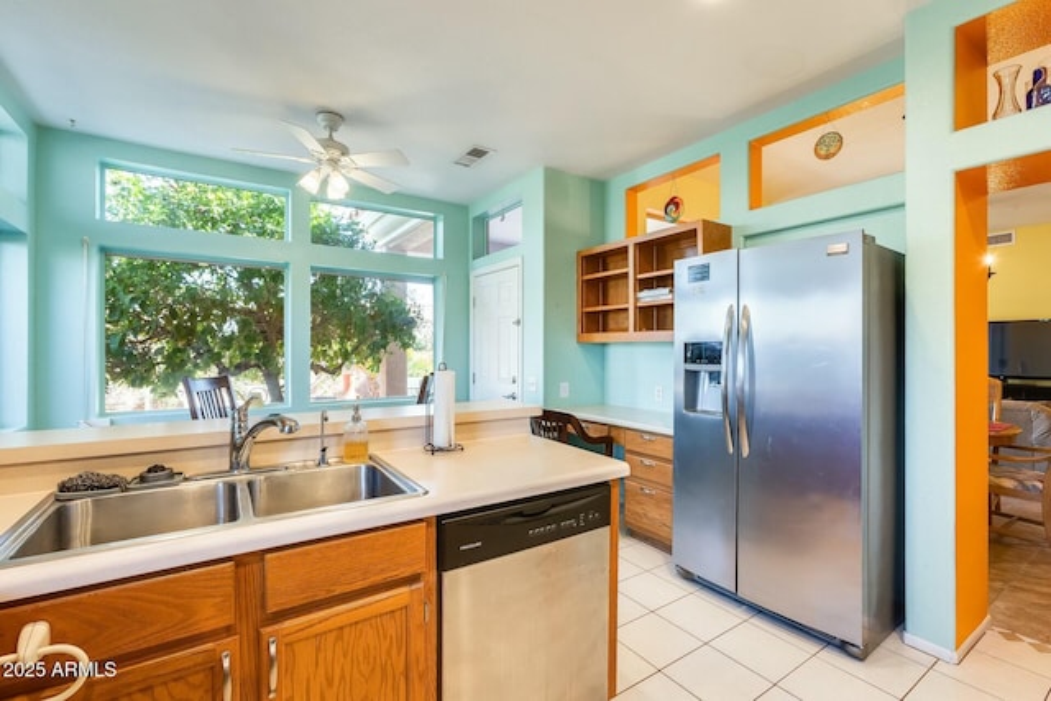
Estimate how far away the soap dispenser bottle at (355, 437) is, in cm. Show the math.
Opposite edges: (355, 404), (355, 463)
Real size ≈ 22.0 cm
Size in the image = 463 - 404 = 59 px
Focal length ≈ 460 px
Distance = focal length · real size / size in the image = 460 · 22.0 / 59 = 171.5 cm
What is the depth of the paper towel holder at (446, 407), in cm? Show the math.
Opposite edges: (440, 362), (449, 451)
Real size ≈ 37.9 cm
Size in the image = √((449 - 440)² + (451 - 362)²) = 89 px
Distance = focal length · real size / size in the image = 460 · 37.9 / 89 = 195.9 cm
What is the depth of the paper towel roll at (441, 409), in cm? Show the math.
Opposite edges: (442, 368), (443, 450)
Real size ≈ 33.2 cm
Size in the image = √((443 - 442)² + (450 - 368)²) = 82 px
Distance = focal length · real size / size in the image = 460 · 33.2 / 82 = 186.2 cm
